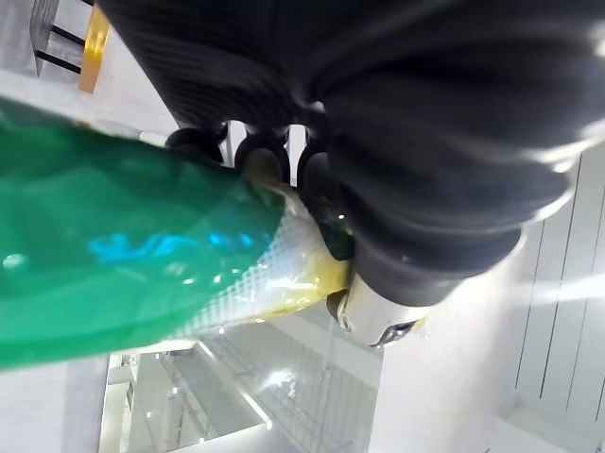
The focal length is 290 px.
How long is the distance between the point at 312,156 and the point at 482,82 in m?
0.063

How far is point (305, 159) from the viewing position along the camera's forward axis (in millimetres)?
103

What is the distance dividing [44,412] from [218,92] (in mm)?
435

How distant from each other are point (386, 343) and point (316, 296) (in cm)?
4.0

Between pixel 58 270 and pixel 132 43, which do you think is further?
pixel 132 43

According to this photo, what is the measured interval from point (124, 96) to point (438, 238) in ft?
1.307

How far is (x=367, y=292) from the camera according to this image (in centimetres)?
8.7

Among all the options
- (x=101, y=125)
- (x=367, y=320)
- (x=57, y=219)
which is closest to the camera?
(x=57, y=219)

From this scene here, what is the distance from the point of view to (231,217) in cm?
5.9

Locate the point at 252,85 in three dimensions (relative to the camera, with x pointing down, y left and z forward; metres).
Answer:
(-0.038, 0.015, 0.071)

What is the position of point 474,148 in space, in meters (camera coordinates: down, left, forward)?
(-0.015, -0.028, 0.048)

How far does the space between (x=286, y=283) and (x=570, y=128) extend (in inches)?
2.40

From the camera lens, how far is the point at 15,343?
4.0cm

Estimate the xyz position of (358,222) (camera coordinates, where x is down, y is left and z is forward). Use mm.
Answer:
(-4, -12, 68)

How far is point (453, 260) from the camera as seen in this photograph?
0.217 feet

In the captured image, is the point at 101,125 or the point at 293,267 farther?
the point at 101,125

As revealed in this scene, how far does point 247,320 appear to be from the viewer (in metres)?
0.070

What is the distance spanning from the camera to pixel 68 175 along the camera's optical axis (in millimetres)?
42

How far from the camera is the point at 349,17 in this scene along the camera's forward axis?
0.043 metres

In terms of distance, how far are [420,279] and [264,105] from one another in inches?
2.49

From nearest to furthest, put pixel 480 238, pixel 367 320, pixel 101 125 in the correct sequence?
pixel 480 238 → pixel 367 320 → pixel 101 125

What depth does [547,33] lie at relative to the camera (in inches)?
1.44

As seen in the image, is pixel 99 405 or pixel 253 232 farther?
pixel 99 405
